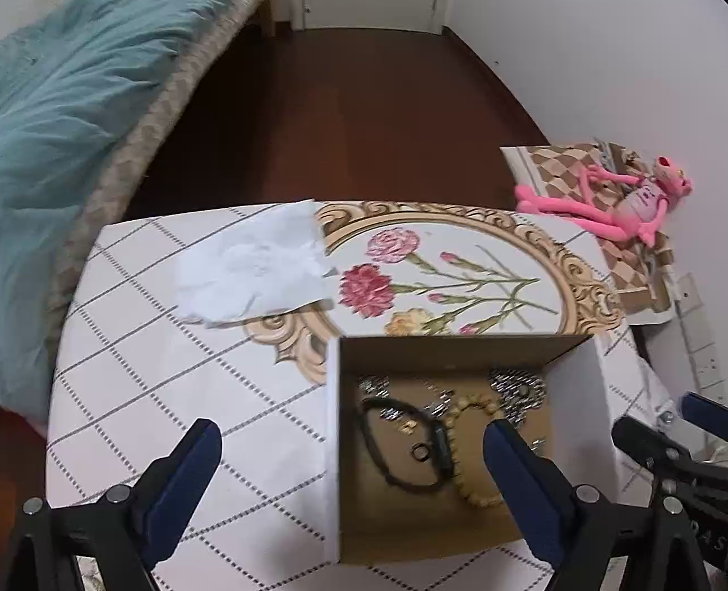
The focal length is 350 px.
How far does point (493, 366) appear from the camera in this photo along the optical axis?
0.24 m

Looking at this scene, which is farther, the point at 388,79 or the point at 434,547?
the point at 388,79

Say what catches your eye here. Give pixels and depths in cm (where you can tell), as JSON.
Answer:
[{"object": "floral tablecloth", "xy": [179, 392], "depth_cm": 22.7}, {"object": "open cardboard box", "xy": [331, 448], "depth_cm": 15.5}, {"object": "crumpled white tissue", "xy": [258, 269], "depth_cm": 27.3}, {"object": "wooden bead bracelet", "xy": [471, 470]}, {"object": "teal blanket", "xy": [11, 140]}, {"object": "black band", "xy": [404, 459]}]

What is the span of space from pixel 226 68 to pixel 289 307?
171.2 cm

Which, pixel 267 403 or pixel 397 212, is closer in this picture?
pixel 267 403

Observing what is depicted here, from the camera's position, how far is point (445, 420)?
23.1 cm

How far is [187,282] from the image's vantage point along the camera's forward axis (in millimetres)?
266

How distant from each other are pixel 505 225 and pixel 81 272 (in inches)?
18.39

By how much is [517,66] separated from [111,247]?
5.183 ft

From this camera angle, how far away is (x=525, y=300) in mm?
289

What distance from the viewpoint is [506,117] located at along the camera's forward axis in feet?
4.15

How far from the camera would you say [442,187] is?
1.00 metres

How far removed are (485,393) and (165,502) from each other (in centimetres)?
23.0

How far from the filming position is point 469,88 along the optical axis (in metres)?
1.36

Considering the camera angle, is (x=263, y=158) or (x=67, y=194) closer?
(x=67, y=194)

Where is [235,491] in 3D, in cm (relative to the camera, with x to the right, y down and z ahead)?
(-8.9, 13.4, 19.8)

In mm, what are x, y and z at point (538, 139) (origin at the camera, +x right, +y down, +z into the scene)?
(681, -619, 1123)

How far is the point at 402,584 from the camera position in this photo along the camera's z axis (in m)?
0.17
